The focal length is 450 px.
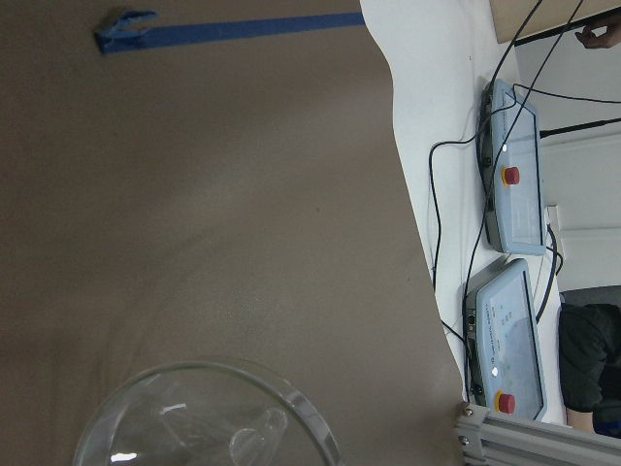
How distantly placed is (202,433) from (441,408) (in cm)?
26.4

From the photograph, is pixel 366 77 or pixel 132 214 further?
pixel 366 77

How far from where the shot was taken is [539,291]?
2.974 ft

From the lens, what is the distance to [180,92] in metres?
0.24

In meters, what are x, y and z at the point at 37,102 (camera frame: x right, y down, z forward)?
(-0.114, -0.055, 0.188)

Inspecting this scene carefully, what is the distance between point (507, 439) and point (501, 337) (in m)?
0.33

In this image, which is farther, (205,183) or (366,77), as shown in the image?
(366,77)

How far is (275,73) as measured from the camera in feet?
0.94

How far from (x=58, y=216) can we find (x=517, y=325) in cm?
73.5

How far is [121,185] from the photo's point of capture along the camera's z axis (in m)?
0.21

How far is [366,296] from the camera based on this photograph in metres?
0.34

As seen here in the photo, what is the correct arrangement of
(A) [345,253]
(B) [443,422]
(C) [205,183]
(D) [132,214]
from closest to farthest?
(D) [132,214] < (C) [205,183] < (A) [345,253] < (B) [443,422]

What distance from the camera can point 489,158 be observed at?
721 mm

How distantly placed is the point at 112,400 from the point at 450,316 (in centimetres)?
52.1

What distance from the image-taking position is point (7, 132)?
7.04 inches

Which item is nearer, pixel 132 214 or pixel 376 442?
pixel 132 214

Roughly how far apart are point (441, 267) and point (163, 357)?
0.47 metres

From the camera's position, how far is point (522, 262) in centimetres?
77.8

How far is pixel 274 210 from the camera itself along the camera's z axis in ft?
0.91

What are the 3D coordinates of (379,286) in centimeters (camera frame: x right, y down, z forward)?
(5.4, 4.1, 35.2)

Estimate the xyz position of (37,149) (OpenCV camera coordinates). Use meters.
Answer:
(-0.113, -0.035, 0.186)

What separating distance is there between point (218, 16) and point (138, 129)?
8.8 cm

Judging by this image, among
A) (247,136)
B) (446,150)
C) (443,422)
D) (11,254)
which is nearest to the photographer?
(11,254)
